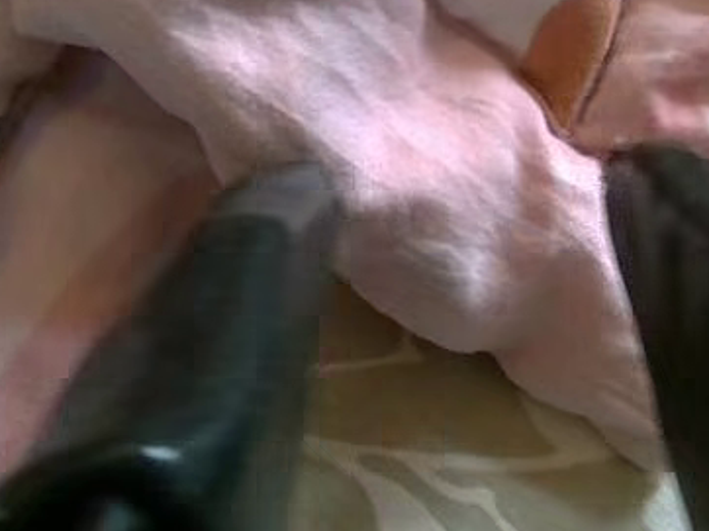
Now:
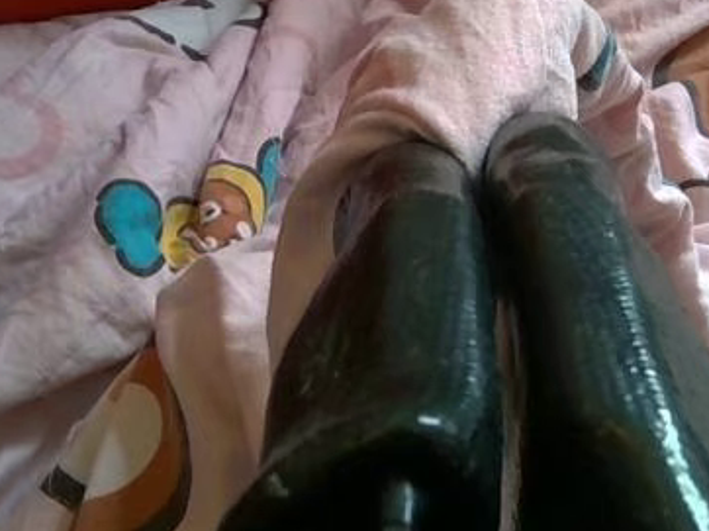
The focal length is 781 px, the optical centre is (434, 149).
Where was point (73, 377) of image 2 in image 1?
out of view
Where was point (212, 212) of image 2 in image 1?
out of view
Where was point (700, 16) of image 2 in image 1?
out of view
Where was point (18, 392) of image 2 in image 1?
out of view
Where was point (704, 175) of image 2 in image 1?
out of view
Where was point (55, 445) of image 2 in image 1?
out of view
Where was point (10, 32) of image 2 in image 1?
out of view
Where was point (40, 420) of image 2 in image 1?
out of view
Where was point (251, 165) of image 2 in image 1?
out of view
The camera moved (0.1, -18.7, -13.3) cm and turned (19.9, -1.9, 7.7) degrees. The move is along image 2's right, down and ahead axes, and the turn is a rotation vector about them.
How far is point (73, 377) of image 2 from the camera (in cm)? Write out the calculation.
In image 1: out of view, so can't triangulate
Depth: about 32.8 cm
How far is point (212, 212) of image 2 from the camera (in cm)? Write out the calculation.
In image 1: out of view, so can't triangulate
Depth: about 39.7 cm
